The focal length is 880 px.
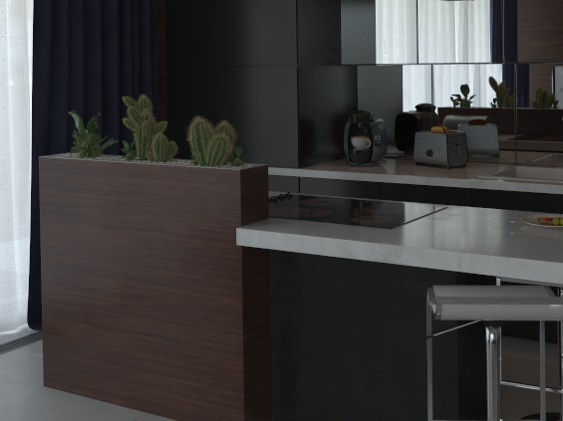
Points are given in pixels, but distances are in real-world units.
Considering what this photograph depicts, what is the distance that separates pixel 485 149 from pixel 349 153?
773mm

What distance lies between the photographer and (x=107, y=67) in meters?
4.91

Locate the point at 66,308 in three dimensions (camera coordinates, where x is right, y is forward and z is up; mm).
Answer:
(-878, 3733, -390)

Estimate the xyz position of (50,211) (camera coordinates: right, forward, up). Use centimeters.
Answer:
(-95, 371, 0)

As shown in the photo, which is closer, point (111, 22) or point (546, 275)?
point (546, 275)

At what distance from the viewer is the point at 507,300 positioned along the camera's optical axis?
238 centimetres

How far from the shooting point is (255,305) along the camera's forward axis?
3.30 meters

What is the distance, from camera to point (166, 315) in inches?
135

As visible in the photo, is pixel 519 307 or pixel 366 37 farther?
pixel 366 37

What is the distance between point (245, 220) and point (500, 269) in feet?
3.18

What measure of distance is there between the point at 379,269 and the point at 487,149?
80.9 inches

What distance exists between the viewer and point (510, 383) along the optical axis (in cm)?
313

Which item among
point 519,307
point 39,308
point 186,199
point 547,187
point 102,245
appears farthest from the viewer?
point 39,308

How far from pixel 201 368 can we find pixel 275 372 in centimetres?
27

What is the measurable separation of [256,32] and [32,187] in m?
1.45

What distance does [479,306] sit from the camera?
2402 mm

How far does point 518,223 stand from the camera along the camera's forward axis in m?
3.13

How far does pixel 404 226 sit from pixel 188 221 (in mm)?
795

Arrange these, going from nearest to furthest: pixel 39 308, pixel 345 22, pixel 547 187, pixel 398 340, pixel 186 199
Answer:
pixel 398 340
pixel 186 199
pixel 547 187
pixel 39 308
pixel 345 22

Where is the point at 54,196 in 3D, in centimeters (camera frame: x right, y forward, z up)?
(-93, 369, 6)

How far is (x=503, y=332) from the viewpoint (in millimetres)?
4362

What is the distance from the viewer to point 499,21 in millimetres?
4551

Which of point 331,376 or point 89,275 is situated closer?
point 331,376
